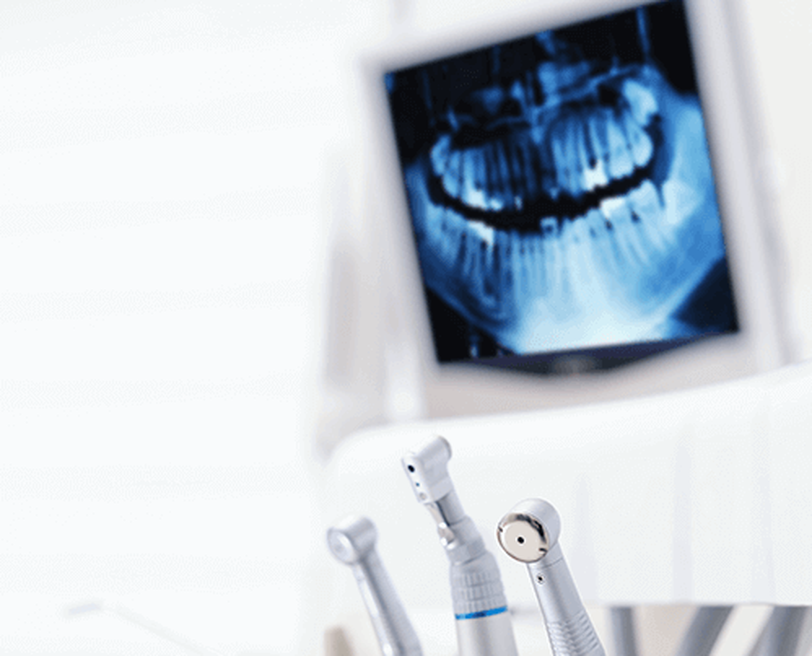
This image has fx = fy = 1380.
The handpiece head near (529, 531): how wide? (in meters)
0.013 metres.

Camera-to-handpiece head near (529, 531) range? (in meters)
0.277 metres.

